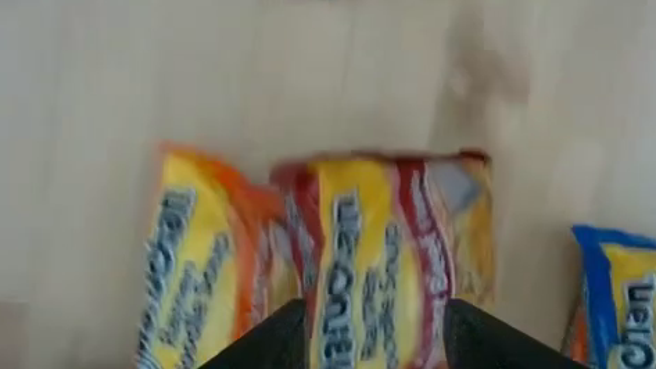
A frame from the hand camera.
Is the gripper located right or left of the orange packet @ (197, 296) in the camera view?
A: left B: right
B
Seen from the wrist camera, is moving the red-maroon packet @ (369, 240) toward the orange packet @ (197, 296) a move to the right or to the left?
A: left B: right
A
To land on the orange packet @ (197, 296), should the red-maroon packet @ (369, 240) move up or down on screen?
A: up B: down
B
